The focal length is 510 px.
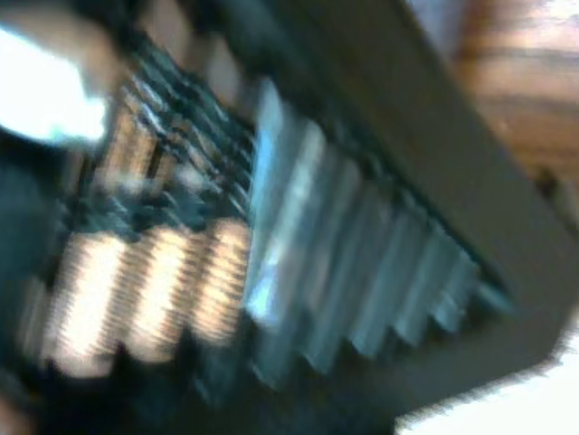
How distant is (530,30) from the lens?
0.106 metres

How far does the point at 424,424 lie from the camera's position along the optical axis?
13.7 centimetres

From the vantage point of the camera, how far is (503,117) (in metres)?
0.112

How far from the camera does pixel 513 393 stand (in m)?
0.122

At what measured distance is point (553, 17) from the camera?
0.103 m

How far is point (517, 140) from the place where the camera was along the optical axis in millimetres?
112

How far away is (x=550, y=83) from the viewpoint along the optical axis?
0.347ft

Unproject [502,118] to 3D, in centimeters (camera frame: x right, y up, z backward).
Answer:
(4.7, 2.2, -11.3)

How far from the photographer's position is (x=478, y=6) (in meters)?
0.110

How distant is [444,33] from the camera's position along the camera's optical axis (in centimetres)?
11.5
